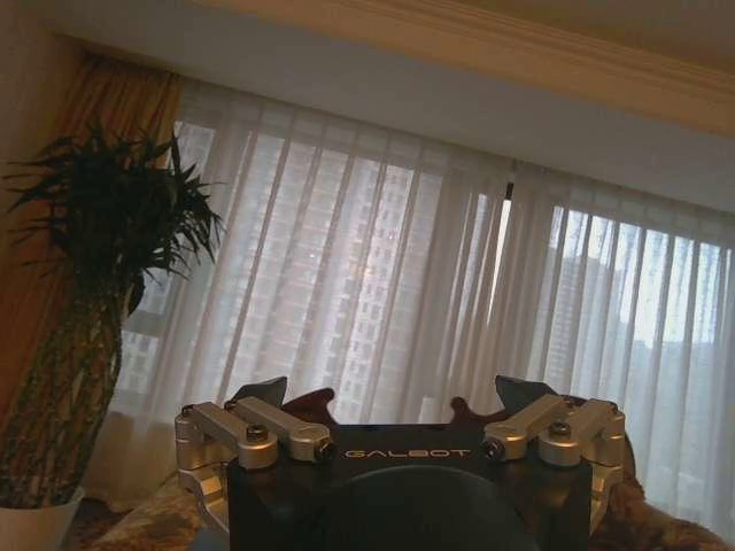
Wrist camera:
[request] Tell me how far into the scene the spot at (x=677, y=436) sits, measured from the camera.
[reply] Its depth is about 2.58 meters.
[request] Is it the case that the sheer curtains at (x=458, y=299) is closer to the camera than the spot at (x=714, y=67)? Reply YES or NO.
[reply] NO.
[request] Checking: how far is the spot at (x=561, y=231) from my camera right now?
[reply] I'd say 2.72 meters.
[request] What's the distance from my viewpoint to the spot at (x=597, y=323)?
[reply] Maybe 2.66 meters.
[request] Please report the distance between the lens and the spot at (x=335, y=153).
[reply] About 2.63 meters.
[request] What is the distance between the camera and the spot at (x=671, y=183)?
[reply] The spot at (x=671, y=183) sits about 2.34 meters away.
